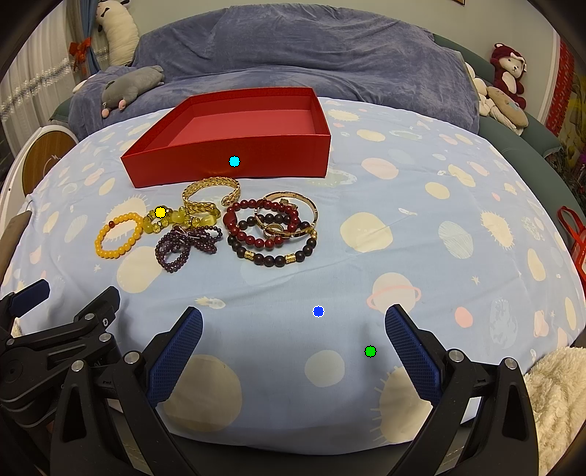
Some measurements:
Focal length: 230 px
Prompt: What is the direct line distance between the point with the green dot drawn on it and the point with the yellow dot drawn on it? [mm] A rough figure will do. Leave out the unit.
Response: 217

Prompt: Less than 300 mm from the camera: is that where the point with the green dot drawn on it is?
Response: yep

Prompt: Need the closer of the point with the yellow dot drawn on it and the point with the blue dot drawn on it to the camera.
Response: point with the blue dot drawn on it

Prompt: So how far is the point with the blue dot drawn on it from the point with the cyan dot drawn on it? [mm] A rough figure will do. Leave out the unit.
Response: 168

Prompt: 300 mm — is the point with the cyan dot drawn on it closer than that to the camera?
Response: yep

